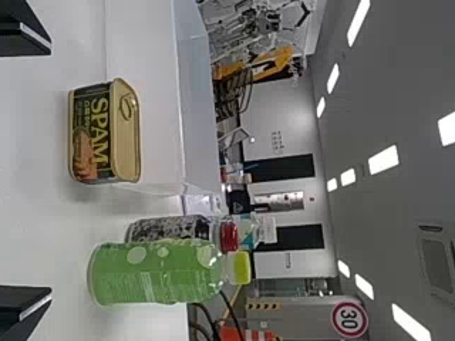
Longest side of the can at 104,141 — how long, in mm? Approximately 101 mm.
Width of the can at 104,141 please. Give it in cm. Approximately 7.1 cm.
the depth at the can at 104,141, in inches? Approximately 11.8 in.
